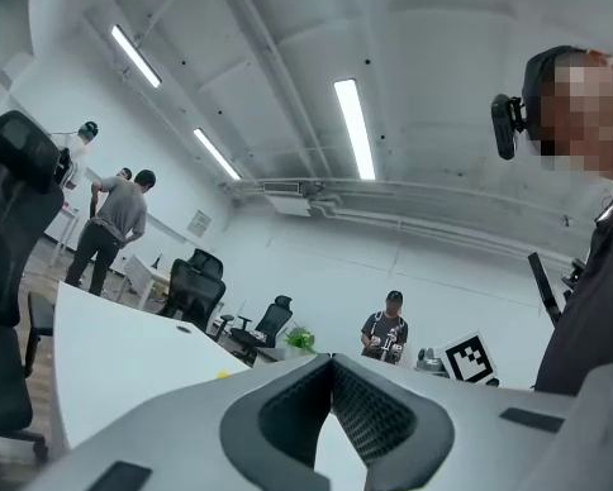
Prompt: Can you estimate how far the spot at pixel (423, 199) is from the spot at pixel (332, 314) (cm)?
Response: They're about 237.6 cm apart.

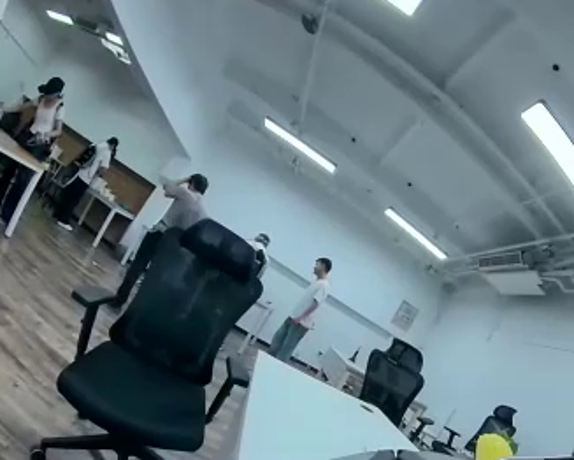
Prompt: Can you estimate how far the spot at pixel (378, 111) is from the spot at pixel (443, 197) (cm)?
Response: They're about 155.0 cm apart.

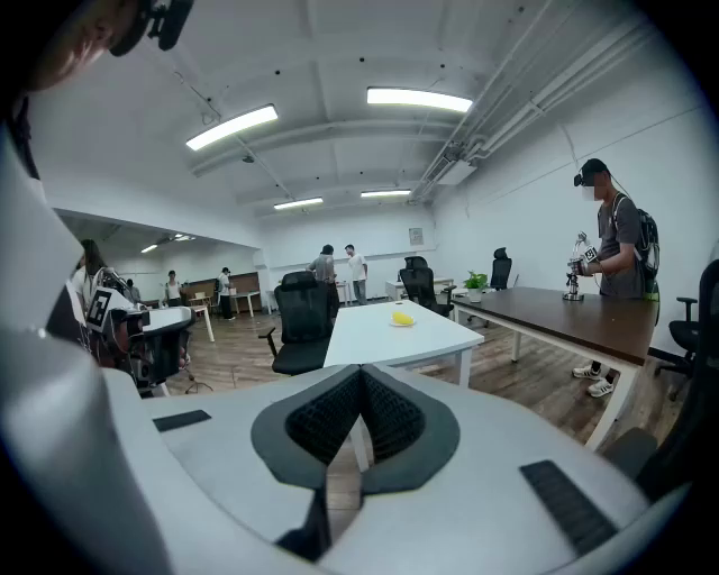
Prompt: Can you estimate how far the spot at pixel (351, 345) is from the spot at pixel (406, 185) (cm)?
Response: They're about 466.2 cm apart.

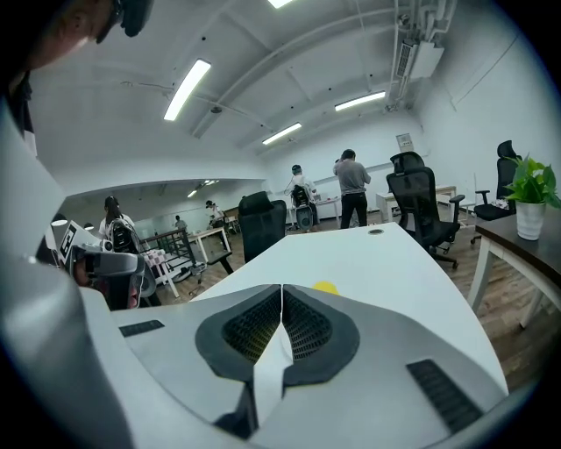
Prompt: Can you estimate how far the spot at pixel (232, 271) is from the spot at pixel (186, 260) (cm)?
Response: They're about 272.9 cm apart.

